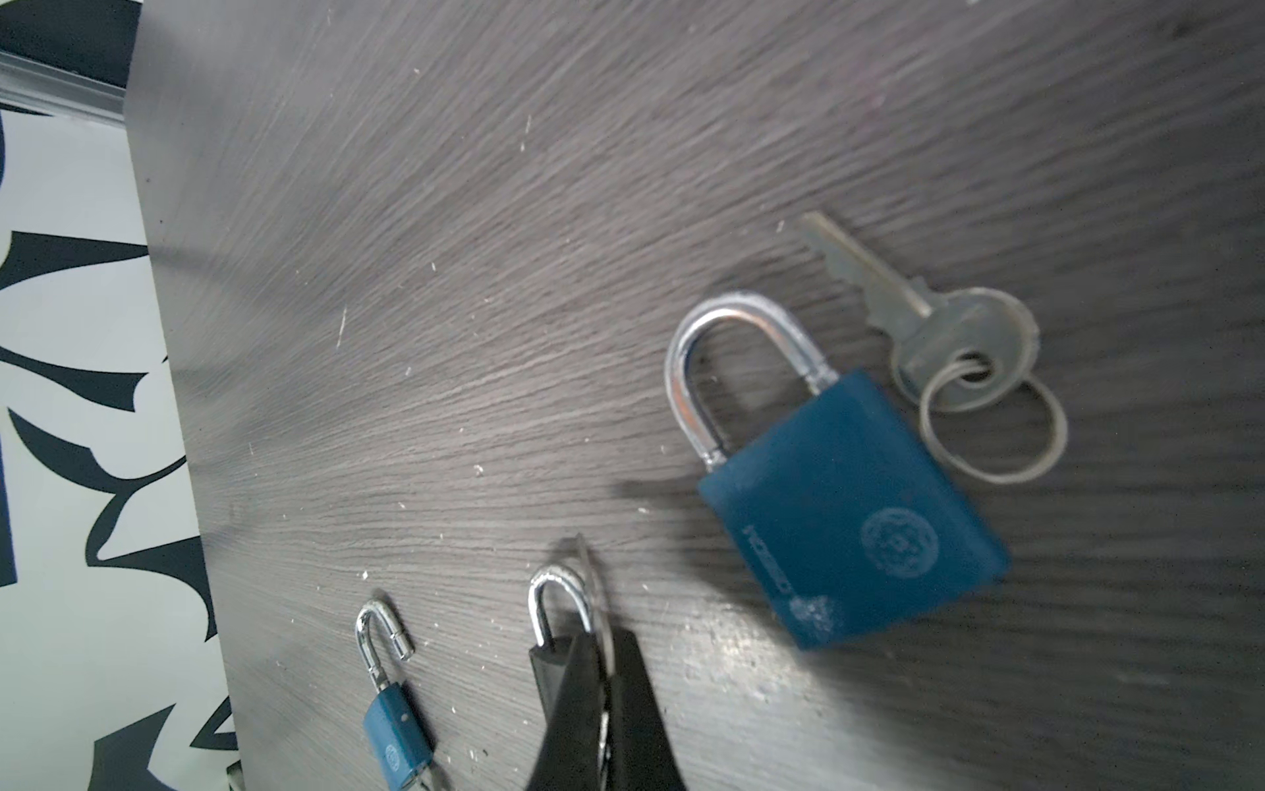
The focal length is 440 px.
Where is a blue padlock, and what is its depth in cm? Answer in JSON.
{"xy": [858, 534], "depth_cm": 7.2}
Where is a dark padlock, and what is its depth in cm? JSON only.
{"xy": [551, 649], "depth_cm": 13.3}
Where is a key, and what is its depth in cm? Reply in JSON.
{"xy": [972, 322], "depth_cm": 7.0}
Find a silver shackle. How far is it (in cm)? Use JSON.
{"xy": [740, 306], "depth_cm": 8.6}
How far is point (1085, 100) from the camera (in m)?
0.06
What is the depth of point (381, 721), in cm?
20.0
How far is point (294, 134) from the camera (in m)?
0.22
